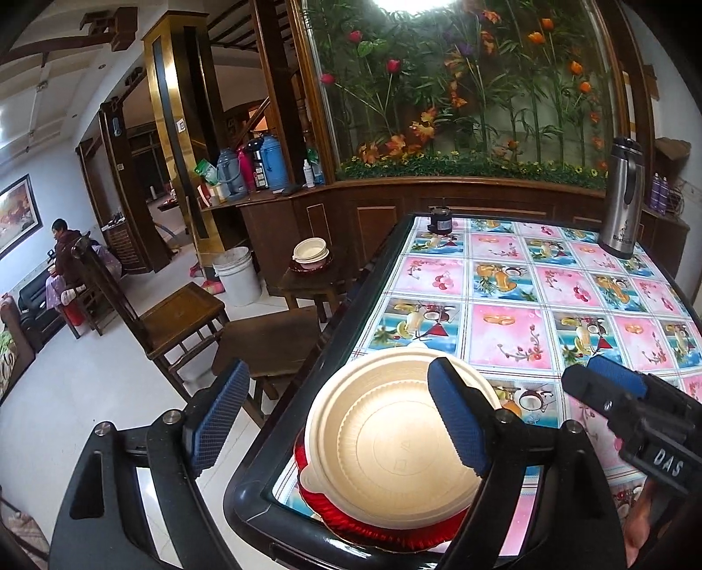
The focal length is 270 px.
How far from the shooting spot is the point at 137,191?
107.10 inches

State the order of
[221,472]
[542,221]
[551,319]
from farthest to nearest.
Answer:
[221,472] → [542,221] → [551,319]

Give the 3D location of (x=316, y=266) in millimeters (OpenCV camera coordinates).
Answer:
(-86, -87, 1129)

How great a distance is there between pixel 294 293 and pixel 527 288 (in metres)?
0.898

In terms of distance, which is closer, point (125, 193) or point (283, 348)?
point (283, 348)

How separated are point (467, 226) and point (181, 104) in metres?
2.068

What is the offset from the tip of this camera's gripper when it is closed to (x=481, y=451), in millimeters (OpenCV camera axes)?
(41, 12, -73)

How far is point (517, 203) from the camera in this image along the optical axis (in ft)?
3.692

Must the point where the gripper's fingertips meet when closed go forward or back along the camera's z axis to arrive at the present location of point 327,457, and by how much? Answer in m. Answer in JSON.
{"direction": "forward", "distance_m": 0.035}

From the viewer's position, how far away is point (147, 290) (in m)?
2.669

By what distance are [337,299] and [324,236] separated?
2.065 ft

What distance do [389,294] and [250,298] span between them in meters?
1.672

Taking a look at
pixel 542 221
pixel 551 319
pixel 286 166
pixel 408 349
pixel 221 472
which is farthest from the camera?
pixel 286 166

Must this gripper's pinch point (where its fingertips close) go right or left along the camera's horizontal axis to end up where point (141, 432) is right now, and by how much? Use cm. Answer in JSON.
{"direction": "left", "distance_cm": 6.2}

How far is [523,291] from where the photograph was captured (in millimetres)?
401

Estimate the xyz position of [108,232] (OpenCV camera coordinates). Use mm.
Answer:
(-3711, -883, 3133)

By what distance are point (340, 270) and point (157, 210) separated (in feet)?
13.622

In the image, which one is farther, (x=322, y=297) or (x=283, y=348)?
(x=322, y=297)

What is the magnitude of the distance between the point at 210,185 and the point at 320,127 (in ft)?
3.021

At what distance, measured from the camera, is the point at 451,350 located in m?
0.340

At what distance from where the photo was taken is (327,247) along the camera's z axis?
45.92 inches

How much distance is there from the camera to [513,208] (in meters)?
1.150

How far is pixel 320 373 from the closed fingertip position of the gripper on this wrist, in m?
0.234

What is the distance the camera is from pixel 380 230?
154.9cm

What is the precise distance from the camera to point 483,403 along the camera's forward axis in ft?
0.246

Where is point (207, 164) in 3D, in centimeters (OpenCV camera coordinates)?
(-94.6, -89.3, 165.7)

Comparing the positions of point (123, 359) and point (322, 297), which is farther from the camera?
point (123, 359)
